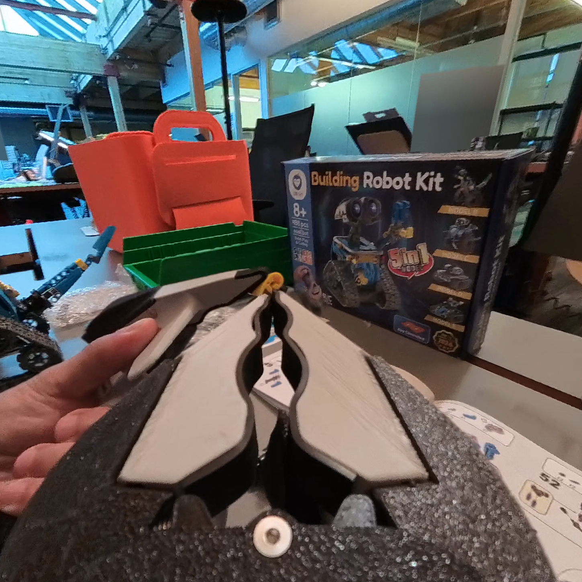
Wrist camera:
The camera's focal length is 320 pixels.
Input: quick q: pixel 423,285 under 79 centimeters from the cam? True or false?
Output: true
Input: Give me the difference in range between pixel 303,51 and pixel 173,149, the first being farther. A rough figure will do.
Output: ~480 centimeters
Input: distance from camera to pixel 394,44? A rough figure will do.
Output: ~448 centimeters
